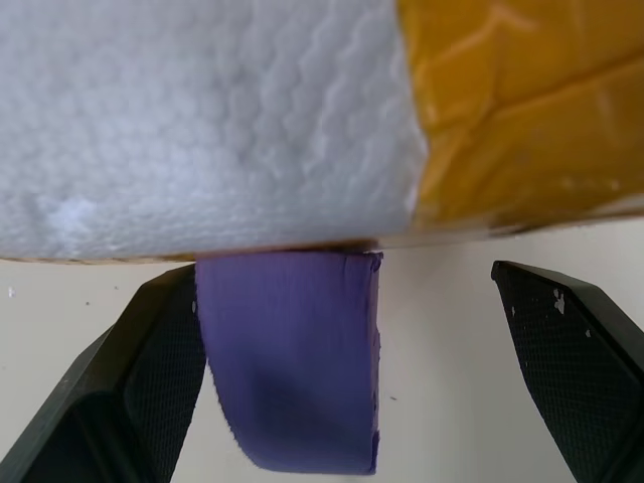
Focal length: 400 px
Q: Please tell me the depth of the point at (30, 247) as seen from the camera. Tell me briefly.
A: 64 millimetres, roughly.
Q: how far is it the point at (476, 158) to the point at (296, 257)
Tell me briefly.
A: Around 31 millimetres, point to point.
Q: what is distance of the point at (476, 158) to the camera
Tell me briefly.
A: 45 millimetres or so.
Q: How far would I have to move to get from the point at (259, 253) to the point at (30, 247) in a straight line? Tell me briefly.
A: approx 37 millimetres
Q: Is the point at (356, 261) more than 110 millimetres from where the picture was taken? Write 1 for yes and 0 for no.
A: 0
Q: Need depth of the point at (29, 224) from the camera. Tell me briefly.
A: I'd say 61 millimetres.
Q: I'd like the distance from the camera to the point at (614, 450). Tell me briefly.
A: That's 61 millimetres.
